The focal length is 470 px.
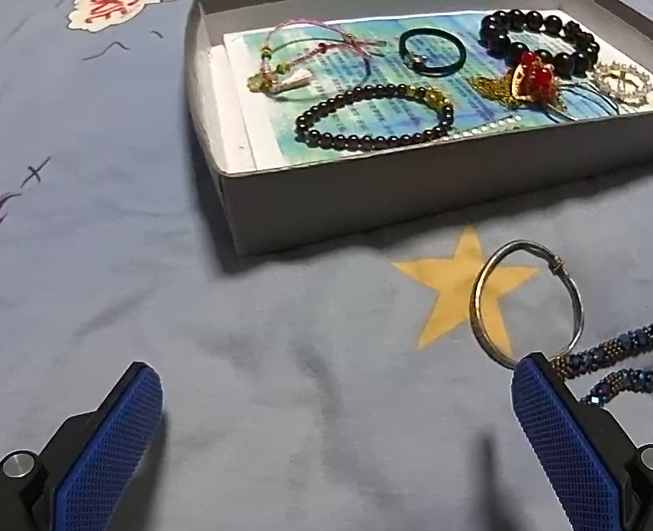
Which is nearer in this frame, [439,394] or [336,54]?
[439,394]

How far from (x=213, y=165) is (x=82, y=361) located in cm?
7.5

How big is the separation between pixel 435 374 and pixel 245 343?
60 mm

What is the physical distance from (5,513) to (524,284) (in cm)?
16.5

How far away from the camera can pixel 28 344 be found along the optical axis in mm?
134

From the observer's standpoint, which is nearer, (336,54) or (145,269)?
(145,269)

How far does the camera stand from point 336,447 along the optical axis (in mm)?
128

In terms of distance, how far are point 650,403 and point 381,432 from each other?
0.103 metres

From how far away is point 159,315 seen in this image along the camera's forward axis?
14.8 centimetres

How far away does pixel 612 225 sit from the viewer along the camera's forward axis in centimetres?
17.1

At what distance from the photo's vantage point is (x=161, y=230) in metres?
0.171

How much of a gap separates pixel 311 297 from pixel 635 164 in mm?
165

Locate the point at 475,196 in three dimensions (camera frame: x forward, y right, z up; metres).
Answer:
(0.169, 0.056, 0.026)

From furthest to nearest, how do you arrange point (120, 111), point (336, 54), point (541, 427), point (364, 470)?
point (336, 54) → point (120, 111) → point (364, 470) → point (541, 427)

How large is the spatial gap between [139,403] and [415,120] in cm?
16.9

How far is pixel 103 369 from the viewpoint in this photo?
13.3cm

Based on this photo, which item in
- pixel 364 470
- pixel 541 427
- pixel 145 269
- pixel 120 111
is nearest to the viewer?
pixel 541 427

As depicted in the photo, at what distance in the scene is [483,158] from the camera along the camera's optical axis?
153mm

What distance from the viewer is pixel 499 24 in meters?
0.264

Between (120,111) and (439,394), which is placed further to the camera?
(120,111)

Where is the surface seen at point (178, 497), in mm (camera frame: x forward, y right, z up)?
(115, -41, -65)

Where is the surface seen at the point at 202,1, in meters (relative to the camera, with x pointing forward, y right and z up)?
(0.251, -0.078, 0.163)

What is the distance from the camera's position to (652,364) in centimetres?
14.3
